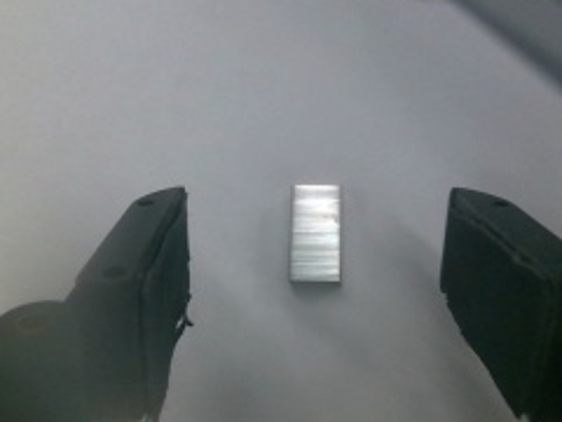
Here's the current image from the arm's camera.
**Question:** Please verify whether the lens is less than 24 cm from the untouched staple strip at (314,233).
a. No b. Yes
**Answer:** b

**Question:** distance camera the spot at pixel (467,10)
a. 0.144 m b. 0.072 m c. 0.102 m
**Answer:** a

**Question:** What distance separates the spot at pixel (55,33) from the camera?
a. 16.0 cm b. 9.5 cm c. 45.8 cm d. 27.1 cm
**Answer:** a

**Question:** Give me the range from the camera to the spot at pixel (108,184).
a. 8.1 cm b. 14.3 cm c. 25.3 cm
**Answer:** b

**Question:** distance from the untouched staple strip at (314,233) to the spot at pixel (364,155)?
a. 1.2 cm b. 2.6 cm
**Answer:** b

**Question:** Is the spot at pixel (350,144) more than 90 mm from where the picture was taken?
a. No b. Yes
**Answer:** b

